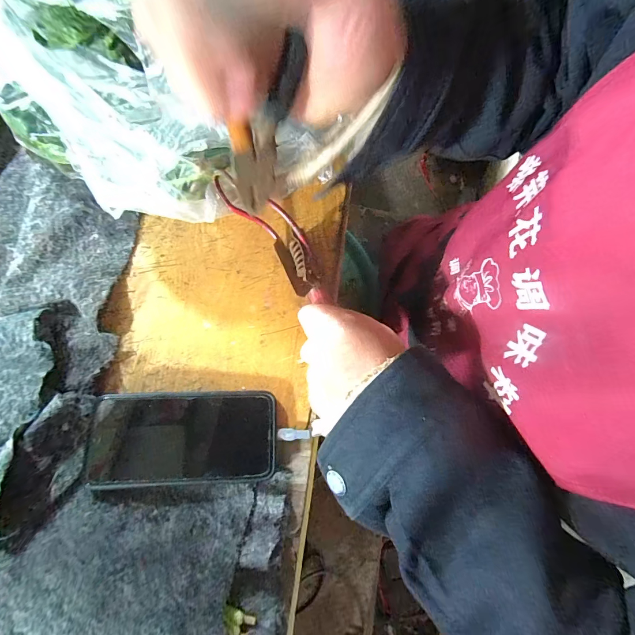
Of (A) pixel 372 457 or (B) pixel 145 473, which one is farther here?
(B) pixel 145 473

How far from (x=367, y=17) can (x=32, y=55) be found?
13.32 inches

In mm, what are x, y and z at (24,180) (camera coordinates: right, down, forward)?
(-319, -150, 378)

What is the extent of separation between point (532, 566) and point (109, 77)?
0.467 meters

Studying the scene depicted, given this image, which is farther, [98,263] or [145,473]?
[98,263]

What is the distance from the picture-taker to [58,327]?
33.7cm

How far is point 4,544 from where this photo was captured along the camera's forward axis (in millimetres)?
252

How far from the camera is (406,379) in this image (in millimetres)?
233

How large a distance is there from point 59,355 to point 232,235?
203 millimetres

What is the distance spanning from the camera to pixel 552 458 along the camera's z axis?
0.665 feet

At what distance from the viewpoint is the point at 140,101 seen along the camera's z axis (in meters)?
0.299

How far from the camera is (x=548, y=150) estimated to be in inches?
9.27

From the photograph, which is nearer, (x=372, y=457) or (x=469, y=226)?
(x=372, y=457)

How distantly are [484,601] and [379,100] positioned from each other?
284mm

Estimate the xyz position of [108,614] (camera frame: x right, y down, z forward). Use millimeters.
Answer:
(-142, 202, 235)

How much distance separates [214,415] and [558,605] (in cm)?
26.0

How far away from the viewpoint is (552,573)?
0.189 metres

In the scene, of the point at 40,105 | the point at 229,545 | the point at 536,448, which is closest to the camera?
the point at 536,448

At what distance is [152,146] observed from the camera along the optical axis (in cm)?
30.8

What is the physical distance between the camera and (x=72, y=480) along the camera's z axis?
289 mm

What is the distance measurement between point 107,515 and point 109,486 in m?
0.023

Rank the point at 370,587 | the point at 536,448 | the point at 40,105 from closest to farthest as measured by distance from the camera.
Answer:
the point at 536,448
the point at 40,105
the point at 370,587

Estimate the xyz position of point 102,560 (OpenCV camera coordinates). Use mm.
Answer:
(-159, 180, 257)
